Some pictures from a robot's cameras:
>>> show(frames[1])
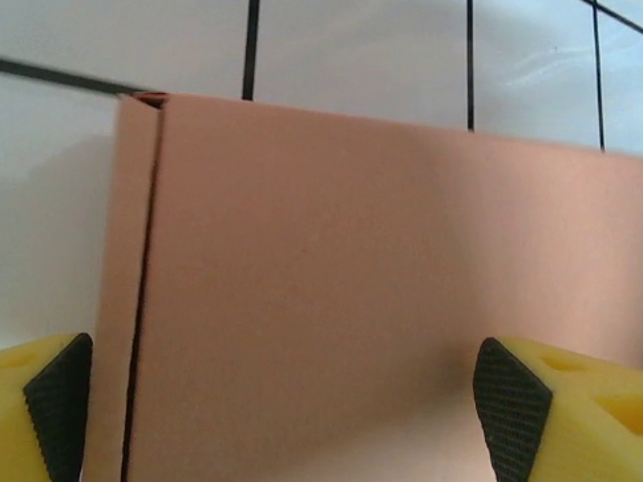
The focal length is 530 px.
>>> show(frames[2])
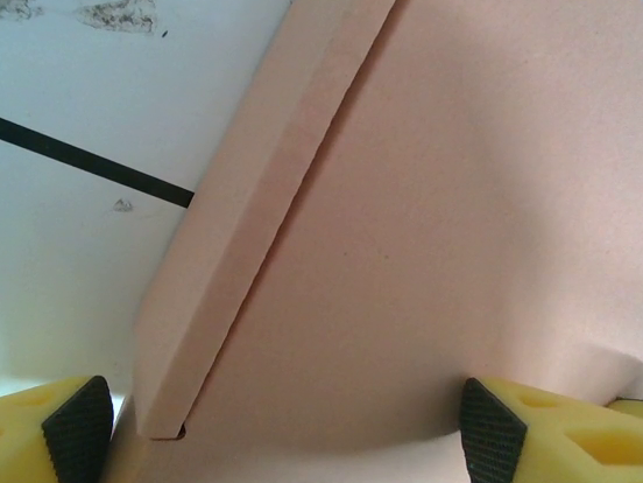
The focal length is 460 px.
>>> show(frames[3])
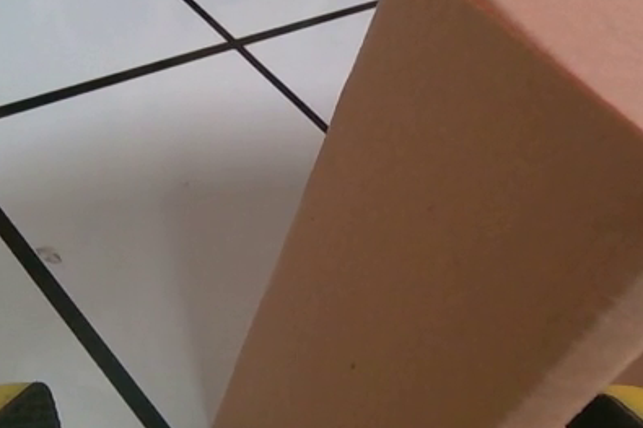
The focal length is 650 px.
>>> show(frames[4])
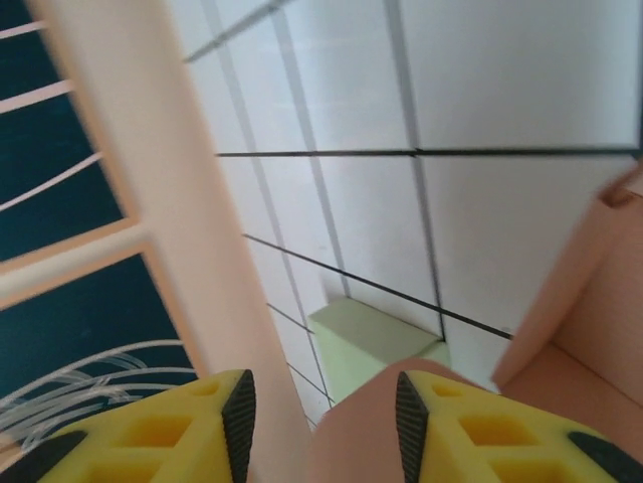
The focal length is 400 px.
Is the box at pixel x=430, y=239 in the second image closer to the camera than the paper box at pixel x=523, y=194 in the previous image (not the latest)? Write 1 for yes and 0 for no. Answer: 0
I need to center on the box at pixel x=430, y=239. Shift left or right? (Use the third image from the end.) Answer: right
